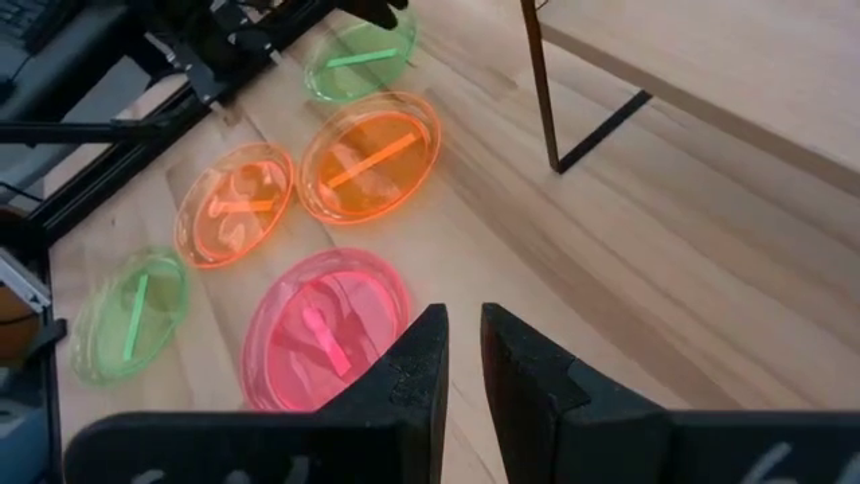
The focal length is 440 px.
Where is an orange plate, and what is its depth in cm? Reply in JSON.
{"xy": [234, 203], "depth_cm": 48.8}
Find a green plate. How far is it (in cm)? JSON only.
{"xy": [359, 61], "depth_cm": 52.7}
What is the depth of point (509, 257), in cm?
33.7
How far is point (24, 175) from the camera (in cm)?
73.5
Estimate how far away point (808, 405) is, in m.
0.234
